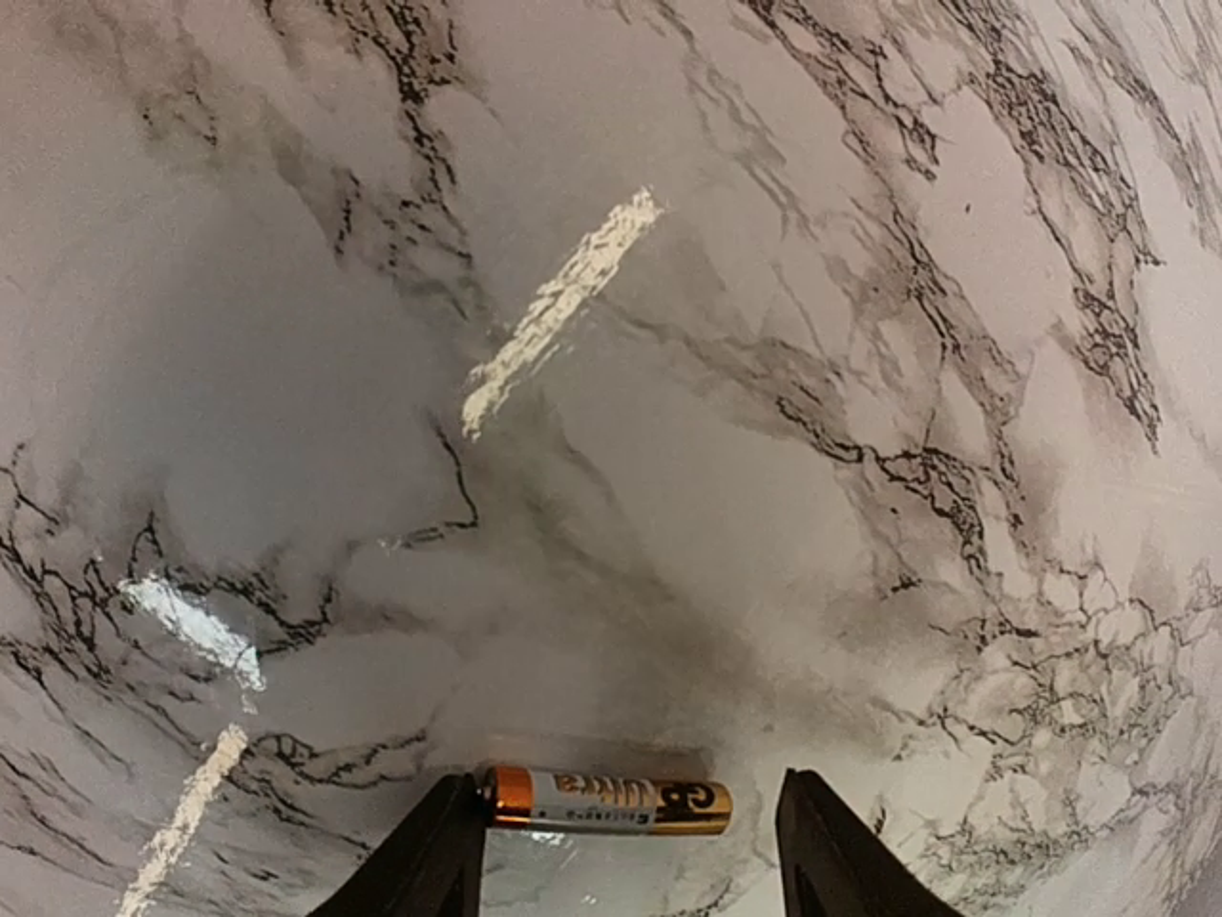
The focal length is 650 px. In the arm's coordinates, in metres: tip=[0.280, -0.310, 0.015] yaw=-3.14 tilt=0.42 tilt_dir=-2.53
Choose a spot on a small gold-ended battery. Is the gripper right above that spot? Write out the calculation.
Small gold-ended battery: pixel (537, 801)
Spot straight below the gripper: (620, 791)
Offset right in the picture ≈ -0.014 m
Offset up in the picture ≈ 0.002 m
Picture right, in the arm's axes = (cos(yaw), sin(yaw)) = (cos(-3.14), sin(-3.14)) = (-1.000, -0.002)
Picture up, in the arm's axes = (-sin(yaw), cos(yaw)) = (0.002, -1.000)
Move = offset right × picture right + offset up × picture up = -0.014 × (-1.000, -0.002) + 0.002 × (0.002, -1.000) = (0.014, -0.002) m
Target = tip + move = (0.280, -0.310) + (0.014, -0.002) = (0.294, -0.312) m
Distance to move = √(0.014² + (-0.002)²) = 0.014 m
Lined up (within 0.02 m)? 0.014 < 0.02, so yes
